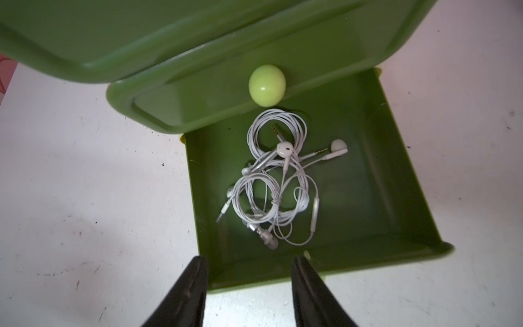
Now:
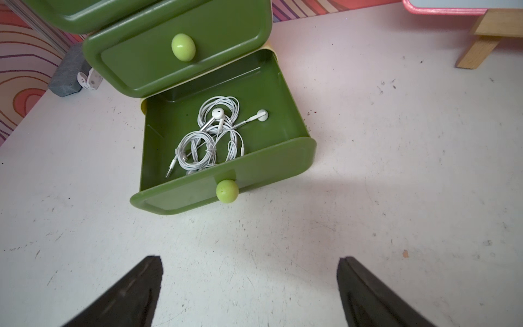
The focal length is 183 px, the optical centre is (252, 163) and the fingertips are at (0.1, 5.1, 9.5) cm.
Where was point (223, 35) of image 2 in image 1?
[328, 59]
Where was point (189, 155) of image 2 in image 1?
[244, 197]
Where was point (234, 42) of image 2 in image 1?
[340, 64]
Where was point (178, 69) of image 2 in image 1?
[243, 101]
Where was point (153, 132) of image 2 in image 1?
[196, 164]
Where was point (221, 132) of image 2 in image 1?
[287, 175]
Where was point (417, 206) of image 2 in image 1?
out of view
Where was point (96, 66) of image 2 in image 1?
[127, 113]
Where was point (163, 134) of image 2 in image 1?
[203, 160]
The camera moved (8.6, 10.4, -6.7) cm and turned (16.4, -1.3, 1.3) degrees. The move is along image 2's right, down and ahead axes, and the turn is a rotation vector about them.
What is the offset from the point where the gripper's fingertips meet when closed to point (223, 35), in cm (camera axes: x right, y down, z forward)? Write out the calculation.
Same point in image 1: (328, 59)
Lens distortion: small
Without the rotation = (328, 59) rotated by (-16.4, 1.3, -1.3) degrees = (323, 118)
Disparity in x = 323 - 223 = 100 px
Pixels from centre = 323 - 252 = 71 px
Depth = (focal length * move right - pixels from centre * move ahead) / disparity = (183 * 8.6 - 71 * (-6.7)) / 100 = (1573.8 - (-475.7)) / 100 = 2049.5 / 100 = 20.5 cm
Right of the camera: about -3.3 cm
Down from the camera: about -13.3 cm
Offset = (right, down, depth) - fingertips = (-3.3, -13.3, 20.5) - (0.1, 5.1, 9.5) = (-3.4, -18.4, 11.0) cm
Would closing now pinch that exact spot? no
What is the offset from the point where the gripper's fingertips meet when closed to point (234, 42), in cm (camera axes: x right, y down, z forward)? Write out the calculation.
Same point in image 1: (340, 64)
Lens distortion: small
Without the rotation = (340, 64) rotated by (-16.4, 1.3, -1.3) degrees = (334, 122)
Disparity in x = 334 - 234 = 100 px
Pixels from centre = 334 - 252 = 82 px
Depth = (focal length * move right - pixels from centre * move ahead) / disparity = (183 * 8.6 - 82 * (-6.7)) / 100 = (1573.8 - (-549.4)) / 100 = 2123.2 / 100 = 21.2 cm
Right of the camera: about -2.0 cm
Down from the camera: about -13.0 cm
Offset = (right, down, depth) - fingertips = (-2.0, -13.0, 21.2) - (0.1, 5.1, 9.5) = (-2.1, -18.1, 11.7) cm
Would closing now pinch that exact spot? no
